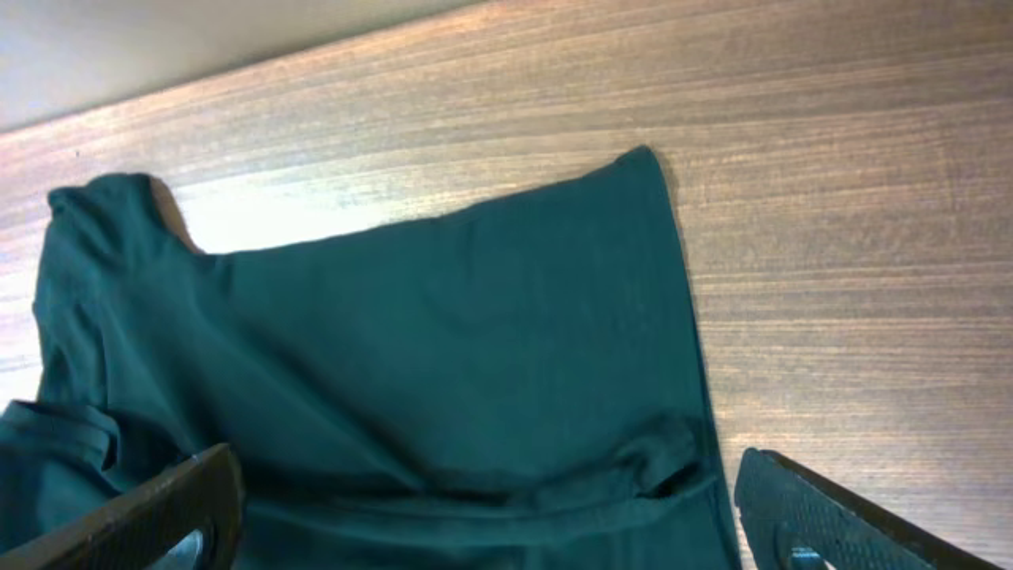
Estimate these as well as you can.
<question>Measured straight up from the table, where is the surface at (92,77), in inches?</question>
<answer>1.2</answer>
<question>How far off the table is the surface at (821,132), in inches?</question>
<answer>0.0</answer>
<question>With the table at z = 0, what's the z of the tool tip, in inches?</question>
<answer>9.2</answer>
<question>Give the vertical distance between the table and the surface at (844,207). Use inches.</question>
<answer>0.0</answer>
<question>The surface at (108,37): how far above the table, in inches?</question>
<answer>2.6</answer>
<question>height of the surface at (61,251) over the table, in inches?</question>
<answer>0.6</answer>
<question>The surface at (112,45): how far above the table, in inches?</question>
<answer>2.2</answer>
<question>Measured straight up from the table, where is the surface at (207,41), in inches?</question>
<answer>1.4</answer>
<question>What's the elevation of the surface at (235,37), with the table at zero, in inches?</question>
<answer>1.2</answer>
